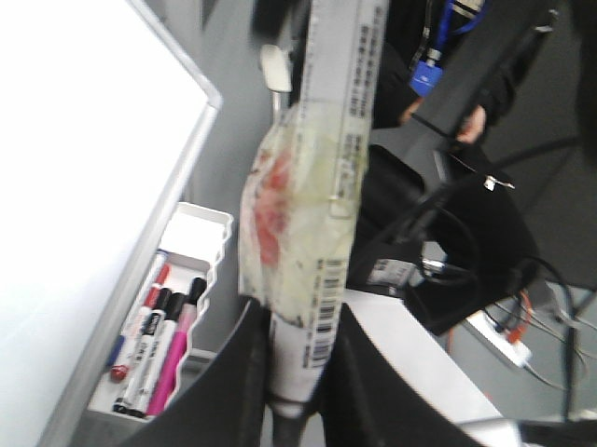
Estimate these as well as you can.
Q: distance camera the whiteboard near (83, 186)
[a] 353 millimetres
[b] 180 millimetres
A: [a]
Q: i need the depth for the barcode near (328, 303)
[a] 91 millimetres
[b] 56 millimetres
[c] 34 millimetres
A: [a]
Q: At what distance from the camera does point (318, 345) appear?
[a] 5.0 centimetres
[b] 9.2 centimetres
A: [b]
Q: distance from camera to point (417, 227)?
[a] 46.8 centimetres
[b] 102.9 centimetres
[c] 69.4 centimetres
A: [a]
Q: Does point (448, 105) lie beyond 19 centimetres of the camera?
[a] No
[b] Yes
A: [b]
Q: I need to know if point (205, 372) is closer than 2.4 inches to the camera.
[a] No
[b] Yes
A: [a]
